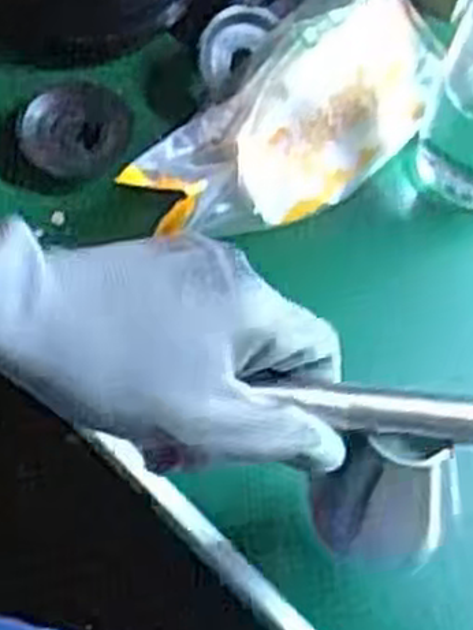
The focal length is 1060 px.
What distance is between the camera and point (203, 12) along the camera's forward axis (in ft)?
2.008

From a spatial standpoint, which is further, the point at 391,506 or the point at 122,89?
the point at 122,89

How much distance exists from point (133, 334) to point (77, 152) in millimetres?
234

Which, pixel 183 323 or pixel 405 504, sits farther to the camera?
pixel 405 504

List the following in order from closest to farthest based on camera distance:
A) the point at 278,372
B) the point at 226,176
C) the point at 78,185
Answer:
the point at 278,372 < the point at 226,176 < the point at 78,185

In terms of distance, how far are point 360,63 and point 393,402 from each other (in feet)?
0.749

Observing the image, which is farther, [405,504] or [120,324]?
[405,504]

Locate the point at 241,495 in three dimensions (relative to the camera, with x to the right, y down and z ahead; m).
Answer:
(0.002, 0.085, 0.506)

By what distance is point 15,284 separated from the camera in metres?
0.363

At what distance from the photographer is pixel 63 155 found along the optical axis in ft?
1.886

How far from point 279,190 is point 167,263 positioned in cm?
16.2

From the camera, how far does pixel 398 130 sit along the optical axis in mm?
585

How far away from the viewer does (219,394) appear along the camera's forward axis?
1.245ft

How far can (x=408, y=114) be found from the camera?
0.590m

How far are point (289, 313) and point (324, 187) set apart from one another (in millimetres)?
172

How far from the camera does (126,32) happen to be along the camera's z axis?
606 mm

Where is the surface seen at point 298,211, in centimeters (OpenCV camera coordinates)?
(3.2, -5.4, 55.0)

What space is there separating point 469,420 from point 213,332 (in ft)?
0.360

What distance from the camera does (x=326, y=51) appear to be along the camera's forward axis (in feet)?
1.819

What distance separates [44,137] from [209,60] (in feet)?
0.336

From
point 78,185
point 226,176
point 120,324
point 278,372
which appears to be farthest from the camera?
point 78,185

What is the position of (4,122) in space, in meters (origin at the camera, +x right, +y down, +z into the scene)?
(-0.128, -0.107, 0.580)

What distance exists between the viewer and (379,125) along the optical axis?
0.578 metres
